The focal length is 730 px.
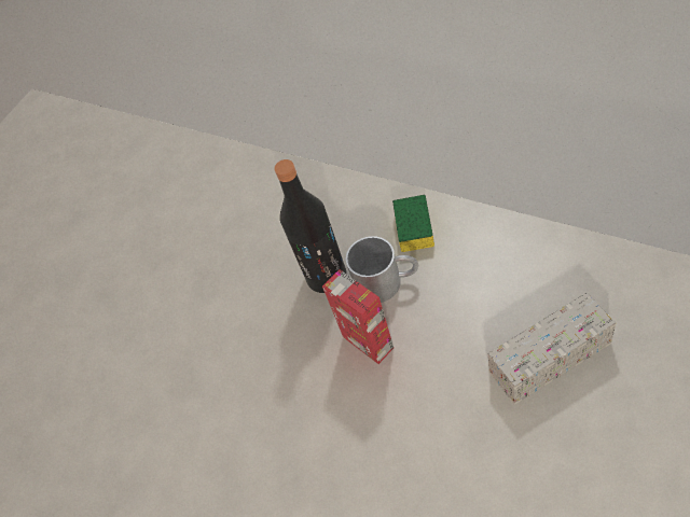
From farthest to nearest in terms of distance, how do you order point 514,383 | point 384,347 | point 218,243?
point 218,243 > point 384,347 > point 514,383

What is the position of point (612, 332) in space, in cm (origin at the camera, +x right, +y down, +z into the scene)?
(41.2, 11.3, 111.9)

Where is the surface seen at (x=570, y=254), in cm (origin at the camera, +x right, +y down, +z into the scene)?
(39.0, -0.7, 125.7)

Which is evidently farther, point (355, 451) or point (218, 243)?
point (218, 243)

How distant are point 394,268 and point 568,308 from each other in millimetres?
290

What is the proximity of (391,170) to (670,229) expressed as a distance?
2.923 ft

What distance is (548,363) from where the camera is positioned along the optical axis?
1.080 metres

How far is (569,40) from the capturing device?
105.06 inches

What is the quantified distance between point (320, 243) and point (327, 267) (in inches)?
2.65

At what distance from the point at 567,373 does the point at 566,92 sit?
5.374 feet

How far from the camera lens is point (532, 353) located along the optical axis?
109.4cm

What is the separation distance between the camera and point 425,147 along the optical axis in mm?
2510

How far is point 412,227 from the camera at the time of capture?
4.284 feet

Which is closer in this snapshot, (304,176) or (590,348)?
(590,348)

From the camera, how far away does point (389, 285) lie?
1.247 meters

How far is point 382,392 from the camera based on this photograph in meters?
1.180

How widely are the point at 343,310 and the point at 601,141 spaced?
157.4 centimetres

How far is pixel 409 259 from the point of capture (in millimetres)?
1230

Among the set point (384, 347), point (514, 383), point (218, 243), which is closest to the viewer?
point (514, 383)

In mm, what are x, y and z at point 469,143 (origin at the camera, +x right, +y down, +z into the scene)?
(424, -391, 2480)

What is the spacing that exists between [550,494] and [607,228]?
1319mm

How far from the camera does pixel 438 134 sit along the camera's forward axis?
2.532 metres
